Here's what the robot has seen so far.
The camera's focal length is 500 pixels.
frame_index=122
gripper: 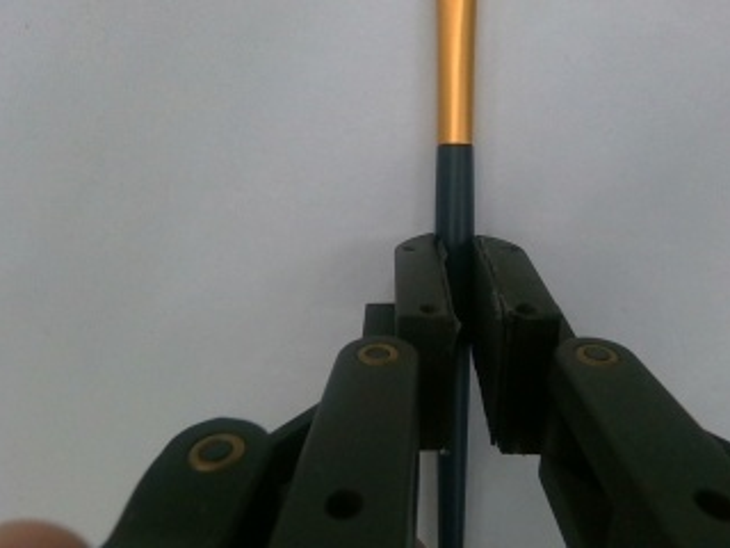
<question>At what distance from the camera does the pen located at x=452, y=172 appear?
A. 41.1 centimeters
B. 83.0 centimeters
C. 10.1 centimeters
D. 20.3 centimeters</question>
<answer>C.</answer>
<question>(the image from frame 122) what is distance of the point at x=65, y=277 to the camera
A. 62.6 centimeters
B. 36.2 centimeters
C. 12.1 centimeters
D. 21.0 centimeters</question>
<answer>C.</answer>
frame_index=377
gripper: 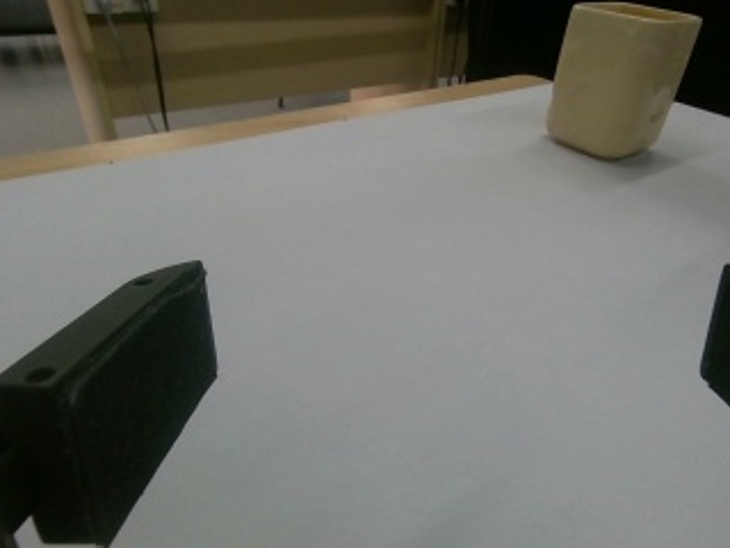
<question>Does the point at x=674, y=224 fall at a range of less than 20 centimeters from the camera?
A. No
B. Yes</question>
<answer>A.</answer>
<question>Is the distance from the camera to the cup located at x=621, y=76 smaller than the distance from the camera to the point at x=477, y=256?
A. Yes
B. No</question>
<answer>B.</answer>
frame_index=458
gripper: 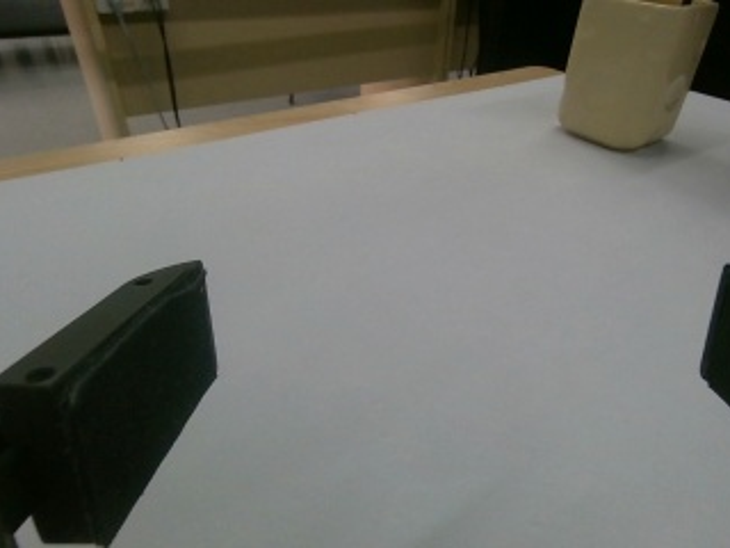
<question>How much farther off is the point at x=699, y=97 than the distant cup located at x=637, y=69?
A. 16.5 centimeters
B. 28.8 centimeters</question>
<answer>A.</answer>
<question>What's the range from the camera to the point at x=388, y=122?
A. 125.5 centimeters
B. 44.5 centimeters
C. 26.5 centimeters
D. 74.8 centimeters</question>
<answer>B.</answer>
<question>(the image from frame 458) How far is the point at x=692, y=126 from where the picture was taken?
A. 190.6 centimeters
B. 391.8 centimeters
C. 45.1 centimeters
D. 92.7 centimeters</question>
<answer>C.</answer>
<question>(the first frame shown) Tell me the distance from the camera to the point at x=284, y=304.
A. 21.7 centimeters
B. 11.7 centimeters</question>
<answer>B.</answer>
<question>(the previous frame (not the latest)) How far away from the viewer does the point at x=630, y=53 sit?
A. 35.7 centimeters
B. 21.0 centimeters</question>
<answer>A.</answer>
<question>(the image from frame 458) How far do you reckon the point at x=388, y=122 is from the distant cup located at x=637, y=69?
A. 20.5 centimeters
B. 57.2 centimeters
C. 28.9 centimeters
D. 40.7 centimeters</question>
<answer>A.</answer>
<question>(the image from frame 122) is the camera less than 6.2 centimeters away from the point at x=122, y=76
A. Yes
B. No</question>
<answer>B.</answer>
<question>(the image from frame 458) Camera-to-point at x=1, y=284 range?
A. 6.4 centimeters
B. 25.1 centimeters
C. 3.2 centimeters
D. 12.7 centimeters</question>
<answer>B.</answer>
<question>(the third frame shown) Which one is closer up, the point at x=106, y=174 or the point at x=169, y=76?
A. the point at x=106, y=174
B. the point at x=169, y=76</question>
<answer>A.</answer>
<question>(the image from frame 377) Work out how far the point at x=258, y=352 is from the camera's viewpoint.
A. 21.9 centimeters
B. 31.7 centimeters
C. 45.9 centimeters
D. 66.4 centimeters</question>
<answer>A.</answer>
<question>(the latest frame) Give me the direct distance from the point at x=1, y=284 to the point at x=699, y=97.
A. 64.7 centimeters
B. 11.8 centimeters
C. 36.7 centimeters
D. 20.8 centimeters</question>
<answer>A.</answer>
